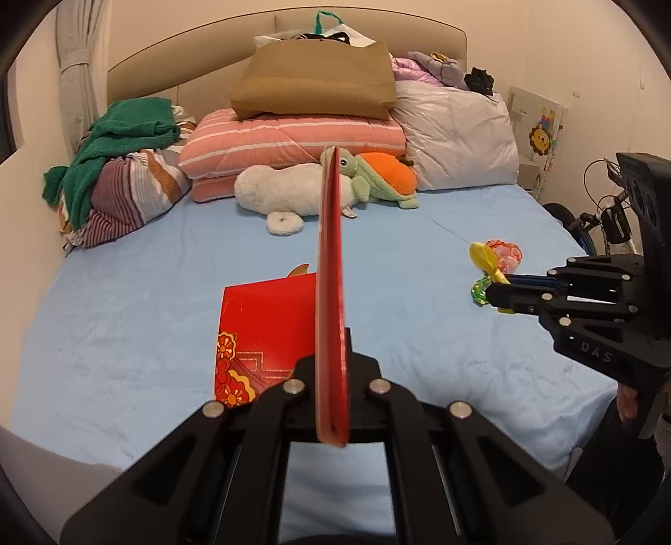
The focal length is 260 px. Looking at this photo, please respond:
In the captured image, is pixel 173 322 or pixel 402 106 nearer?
pixel 173 322

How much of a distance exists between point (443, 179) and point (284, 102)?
467mm

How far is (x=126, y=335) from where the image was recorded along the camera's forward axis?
0.354 metres

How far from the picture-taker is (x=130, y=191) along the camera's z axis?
0.498m

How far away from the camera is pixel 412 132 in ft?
1.952

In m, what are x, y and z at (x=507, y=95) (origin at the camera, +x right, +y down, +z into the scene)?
(1.032, -1.074, 1.024)

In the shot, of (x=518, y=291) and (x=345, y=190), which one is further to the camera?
(x=345, y=190)

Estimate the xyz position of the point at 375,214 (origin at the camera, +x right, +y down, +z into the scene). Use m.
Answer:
(0.087, -0.132, 0.582)

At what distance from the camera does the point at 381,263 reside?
474 mm

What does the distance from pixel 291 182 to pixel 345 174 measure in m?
0.131

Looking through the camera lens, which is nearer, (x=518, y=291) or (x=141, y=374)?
(x=518, y=291)

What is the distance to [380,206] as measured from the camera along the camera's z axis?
61.0cm

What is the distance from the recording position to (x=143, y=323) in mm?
373

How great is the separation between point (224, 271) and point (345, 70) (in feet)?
1.947

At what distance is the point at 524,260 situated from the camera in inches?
18.98

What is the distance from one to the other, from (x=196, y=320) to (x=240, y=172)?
394 mm

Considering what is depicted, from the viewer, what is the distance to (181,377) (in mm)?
311

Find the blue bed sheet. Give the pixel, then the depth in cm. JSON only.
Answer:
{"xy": [126, 315], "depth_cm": 38.5}

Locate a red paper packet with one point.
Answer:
(331, 272)
